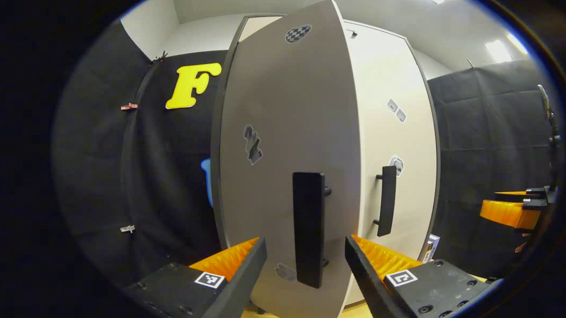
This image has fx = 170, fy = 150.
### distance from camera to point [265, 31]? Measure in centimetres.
approximately 25.6 centimetres

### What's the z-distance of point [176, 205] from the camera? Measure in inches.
approximately 28.6 inches

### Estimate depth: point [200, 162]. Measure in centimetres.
approximately 76.4 centimetres

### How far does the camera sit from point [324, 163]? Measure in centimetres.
approximately 16.5 centimetres

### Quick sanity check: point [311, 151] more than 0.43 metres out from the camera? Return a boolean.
false

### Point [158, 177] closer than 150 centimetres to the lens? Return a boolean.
true

